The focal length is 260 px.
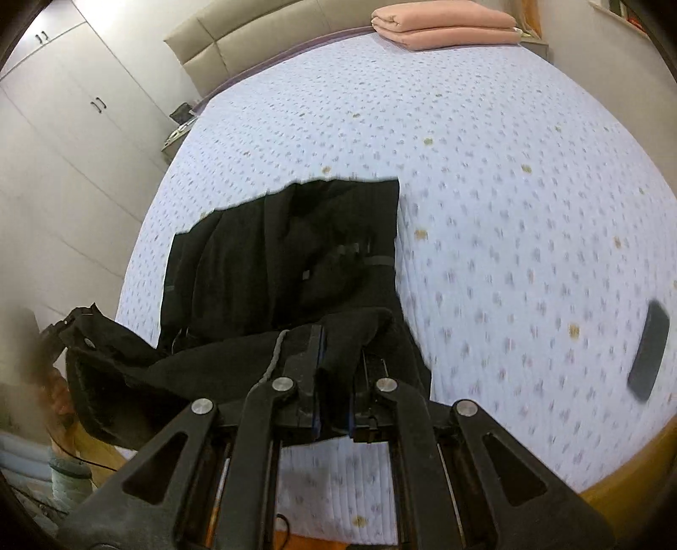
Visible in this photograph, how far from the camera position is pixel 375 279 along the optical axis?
1.026 feet

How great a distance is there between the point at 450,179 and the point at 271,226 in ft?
0.997

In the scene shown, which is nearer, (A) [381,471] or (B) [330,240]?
(A) [381,471]

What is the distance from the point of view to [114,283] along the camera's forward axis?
1.087 m

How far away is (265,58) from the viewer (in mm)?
1227

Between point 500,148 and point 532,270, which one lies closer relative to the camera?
point 532,270

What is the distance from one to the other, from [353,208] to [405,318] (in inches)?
6.56

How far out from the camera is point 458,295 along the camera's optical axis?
0.306 m

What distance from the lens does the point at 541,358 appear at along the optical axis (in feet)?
0.751

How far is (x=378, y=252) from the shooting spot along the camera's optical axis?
328mm

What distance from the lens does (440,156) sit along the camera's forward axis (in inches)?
16.53

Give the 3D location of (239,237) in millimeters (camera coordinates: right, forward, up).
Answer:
(-145, 374, 53)

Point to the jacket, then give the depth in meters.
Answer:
[296, 254], 0.338 meters

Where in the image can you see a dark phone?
[650, 349]

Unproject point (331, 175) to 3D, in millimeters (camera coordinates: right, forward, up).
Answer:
(-6, 486, 191)

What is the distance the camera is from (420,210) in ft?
1.258

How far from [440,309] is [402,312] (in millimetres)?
52

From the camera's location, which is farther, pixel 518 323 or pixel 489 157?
pixel 489 157

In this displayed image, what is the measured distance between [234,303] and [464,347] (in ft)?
0.997
